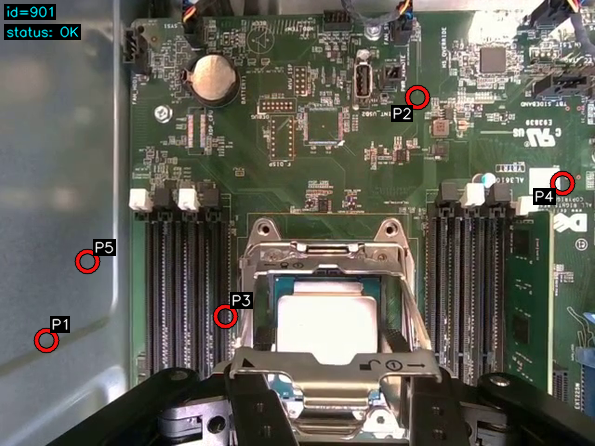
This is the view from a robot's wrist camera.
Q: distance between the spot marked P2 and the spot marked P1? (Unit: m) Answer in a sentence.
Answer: From the spot marked P2 to the spot marked P1 it is 0.170 meters.
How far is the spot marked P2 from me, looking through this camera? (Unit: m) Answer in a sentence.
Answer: The spot marked P2 sits 0.160 meters from the camera.
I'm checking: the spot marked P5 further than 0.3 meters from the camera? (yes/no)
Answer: no
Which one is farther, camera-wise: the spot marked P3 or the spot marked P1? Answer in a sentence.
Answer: Between the spot marked P1 and the spot marked P3, the one that lies farther from the camera is the spot marked P3.
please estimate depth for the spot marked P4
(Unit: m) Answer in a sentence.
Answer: The camera sees the spot marked P4 at a depth of 0.158 meters.
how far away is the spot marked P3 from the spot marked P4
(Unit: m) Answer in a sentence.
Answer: The Euclidean distance from the spot marked P4 to the spot marked P3 measures 0.159 meters.
